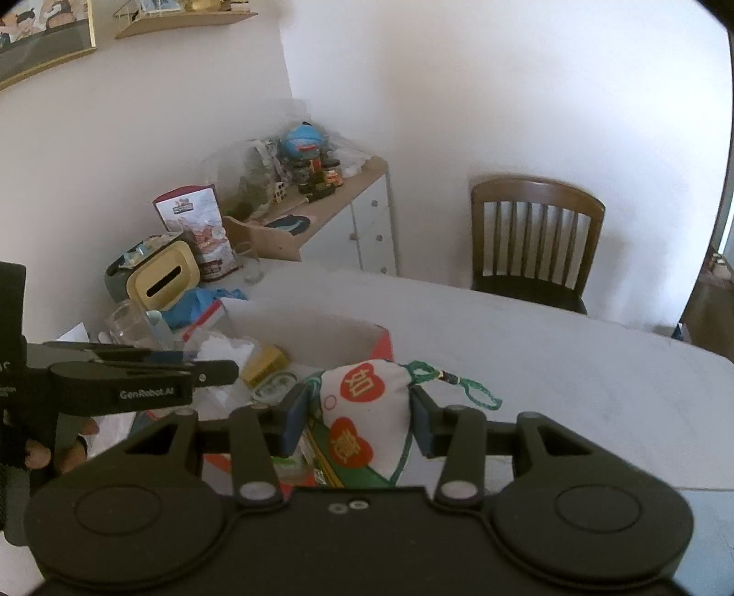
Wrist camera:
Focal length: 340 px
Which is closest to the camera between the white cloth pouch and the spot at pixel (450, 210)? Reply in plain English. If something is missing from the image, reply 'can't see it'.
That's the white cloth pouch.
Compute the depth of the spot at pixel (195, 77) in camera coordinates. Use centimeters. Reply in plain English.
Roughly 71.4 centimeters.
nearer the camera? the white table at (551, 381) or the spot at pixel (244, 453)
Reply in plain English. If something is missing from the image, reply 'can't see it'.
It looks like the spot at pixel (244, 453) is nearer.
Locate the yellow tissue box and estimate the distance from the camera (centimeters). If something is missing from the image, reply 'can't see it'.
(163, 275), 62.4 centimeters
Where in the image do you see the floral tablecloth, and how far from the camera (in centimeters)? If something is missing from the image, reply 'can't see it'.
can't see it
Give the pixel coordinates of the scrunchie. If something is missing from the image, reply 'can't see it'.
can't see it
